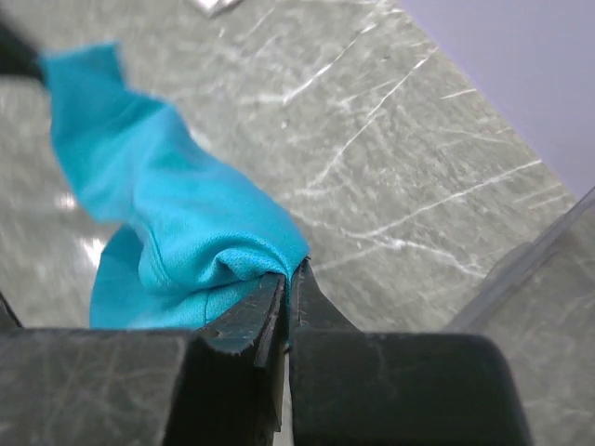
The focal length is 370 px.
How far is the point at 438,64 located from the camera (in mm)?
581

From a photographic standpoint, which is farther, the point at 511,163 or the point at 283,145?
the point at 511,163

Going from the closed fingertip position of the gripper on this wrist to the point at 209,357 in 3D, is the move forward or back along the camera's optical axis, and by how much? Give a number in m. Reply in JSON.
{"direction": "back", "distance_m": 0.109}

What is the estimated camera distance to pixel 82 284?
445mm

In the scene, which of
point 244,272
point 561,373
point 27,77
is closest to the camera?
point 244,272

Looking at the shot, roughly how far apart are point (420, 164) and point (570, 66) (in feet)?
0.70

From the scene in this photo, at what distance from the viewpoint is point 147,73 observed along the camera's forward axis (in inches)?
20.51

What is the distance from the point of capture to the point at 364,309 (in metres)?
0.48

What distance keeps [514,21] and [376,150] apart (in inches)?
9.47

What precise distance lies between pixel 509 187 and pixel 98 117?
536 mm

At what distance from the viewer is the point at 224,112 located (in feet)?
1.71

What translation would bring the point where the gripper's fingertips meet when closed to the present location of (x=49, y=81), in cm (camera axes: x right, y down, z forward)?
(-18.4, -12.2, 11.8)

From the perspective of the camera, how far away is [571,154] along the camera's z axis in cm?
52.0

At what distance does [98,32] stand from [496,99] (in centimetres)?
60.9

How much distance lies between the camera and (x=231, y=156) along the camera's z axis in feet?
1.66

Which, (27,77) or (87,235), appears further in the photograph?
(87,235)

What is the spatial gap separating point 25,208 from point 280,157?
33.3 cm

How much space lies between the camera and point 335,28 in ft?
1.89

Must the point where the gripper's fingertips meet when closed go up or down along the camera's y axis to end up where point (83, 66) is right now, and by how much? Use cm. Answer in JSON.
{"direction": "up", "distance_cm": 13.7}

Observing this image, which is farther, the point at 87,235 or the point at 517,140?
the point at 517,140

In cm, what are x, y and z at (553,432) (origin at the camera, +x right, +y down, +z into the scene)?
(32.0, 27.2, 46.5)

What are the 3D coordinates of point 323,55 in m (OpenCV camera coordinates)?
(0.028, -0.256, 0.561)

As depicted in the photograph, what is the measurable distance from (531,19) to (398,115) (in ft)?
0.65

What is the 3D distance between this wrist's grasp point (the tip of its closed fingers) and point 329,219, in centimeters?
35.3

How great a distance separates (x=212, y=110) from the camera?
0.52 meters

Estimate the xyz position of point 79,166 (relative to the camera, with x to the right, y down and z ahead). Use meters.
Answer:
(-0.177, -0.043, 0.284)

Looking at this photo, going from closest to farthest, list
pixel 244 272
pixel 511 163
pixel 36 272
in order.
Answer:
1. pixel 244 272
2. pixel 36 272
3. pixel 511 163
